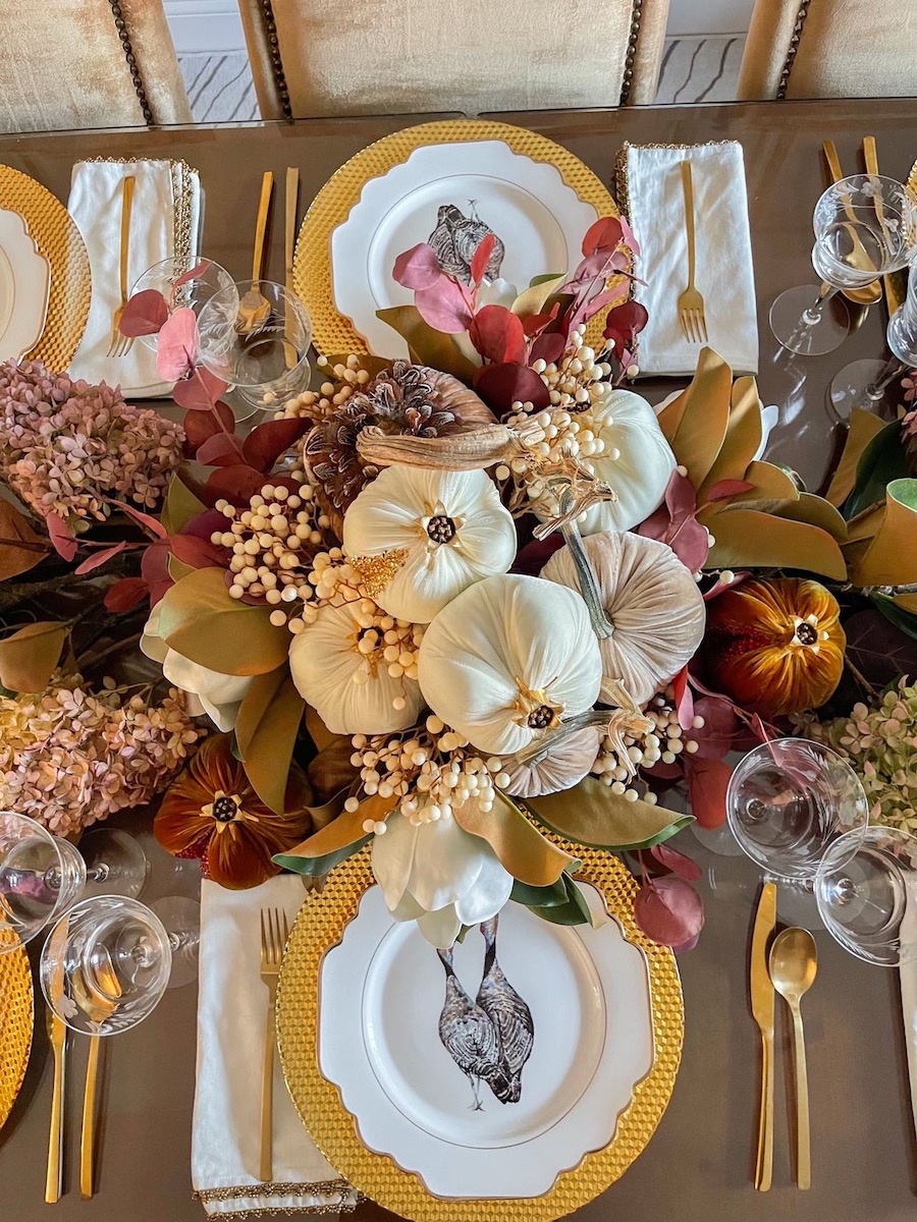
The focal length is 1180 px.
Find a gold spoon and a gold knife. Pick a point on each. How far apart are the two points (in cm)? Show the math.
Gold spoon: at (793, 990), depth ≈ 94.4 cm
Gold knife: at (766, 1026), depth ≈ 93.7 cm
Difference across the image ≈ 3.5 cm
Depth difference = 94.4 - 93.7 = 0.7 cm
Straight-line distance = sqrt(difference across the image^2 + depth difference^2) = sqrt(3.5^2 + 0.7^2) = 3.6 cm
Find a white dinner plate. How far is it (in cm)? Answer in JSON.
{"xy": [433, 1082], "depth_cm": 92.8}
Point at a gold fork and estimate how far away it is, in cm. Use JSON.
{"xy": [271, 984], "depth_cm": 95.0}
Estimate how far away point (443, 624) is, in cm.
68.7
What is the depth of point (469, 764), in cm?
72.7
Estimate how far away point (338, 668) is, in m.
0.74
